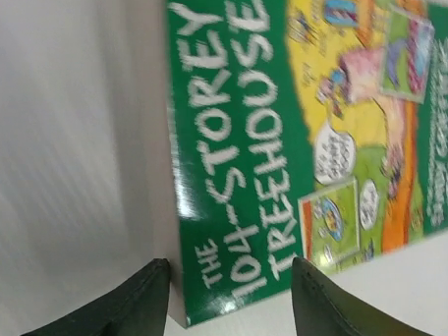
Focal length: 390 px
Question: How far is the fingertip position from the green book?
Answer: 7.9 cm

